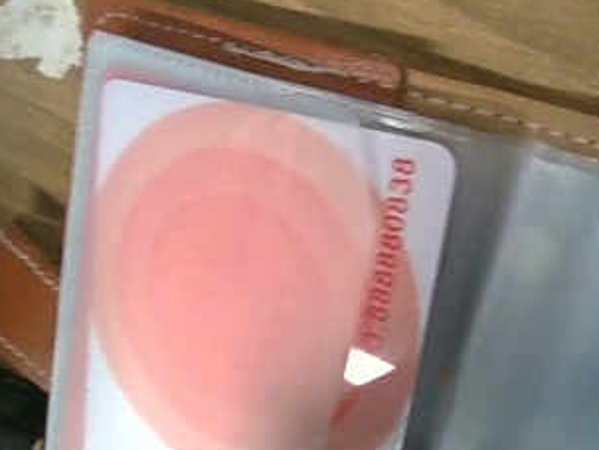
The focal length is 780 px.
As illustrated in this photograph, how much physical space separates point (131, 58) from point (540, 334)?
6.7 centimetres

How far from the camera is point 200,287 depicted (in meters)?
0.11

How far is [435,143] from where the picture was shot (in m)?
0.09

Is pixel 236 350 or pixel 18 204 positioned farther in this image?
pixel 18 204

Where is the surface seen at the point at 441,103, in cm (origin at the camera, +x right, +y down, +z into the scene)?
(1.7, -1.5, 9.6)

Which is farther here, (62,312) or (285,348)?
(62,312)

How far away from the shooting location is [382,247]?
0.303 feet

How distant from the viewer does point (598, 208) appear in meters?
0.08

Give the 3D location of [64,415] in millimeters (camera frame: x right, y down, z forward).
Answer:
(-39, 32, 127)

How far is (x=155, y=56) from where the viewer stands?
0.358ft

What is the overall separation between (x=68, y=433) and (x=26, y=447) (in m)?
0.02

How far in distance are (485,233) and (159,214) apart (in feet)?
0.15

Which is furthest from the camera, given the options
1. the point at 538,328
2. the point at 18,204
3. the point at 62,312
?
the point at 18,204

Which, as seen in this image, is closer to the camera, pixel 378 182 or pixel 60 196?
pixel 378 182

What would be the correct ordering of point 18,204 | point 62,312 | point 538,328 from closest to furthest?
point 538,328 < point 62,312 < point 18,204

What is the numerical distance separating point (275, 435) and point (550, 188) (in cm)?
4.8

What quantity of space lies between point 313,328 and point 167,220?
0.03m

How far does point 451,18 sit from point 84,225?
0.06 meters

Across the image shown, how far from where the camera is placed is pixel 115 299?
0.382ft

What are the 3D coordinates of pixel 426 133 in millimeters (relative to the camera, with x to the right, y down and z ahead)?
(14, -10, 89)

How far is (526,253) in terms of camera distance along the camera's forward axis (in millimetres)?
88

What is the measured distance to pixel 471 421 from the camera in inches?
3.68

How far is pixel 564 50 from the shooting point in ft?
0.29
